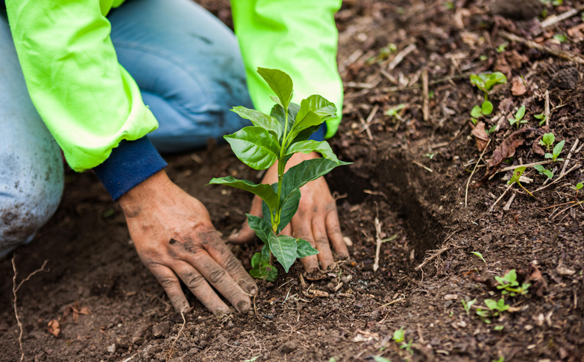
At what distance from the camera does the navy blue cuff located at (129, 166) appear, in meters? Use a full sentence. The distance between the lens and the navy blue cuff located at (129, 166) is 0.546 meters.
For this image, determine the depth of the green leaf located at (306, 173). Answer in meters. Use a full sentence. In this image, the depth of the green leaf located at (306, 173) is roughly 0.475 meters.
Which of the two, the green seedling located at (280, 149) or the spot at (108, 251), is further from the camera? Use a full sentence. From the camera's viewpoint, the farther of the green seedling located at (280, 149) and the spot at (108, 251) is the spot at (108, 251).
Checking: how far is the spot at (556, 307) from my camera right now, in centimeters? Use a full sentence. The spot at (556, 307) appears at a camera distance of 39.8 centimeters.
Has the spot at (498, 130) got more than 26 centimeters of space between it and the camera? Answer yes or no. yes
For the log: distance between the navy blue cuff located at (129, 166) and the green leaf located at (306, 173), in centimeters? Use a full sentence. The segment joining the navy blue cuff located at (129, 166) and the green leaf located at (306, 173) has a length of 22.8 centimeters.
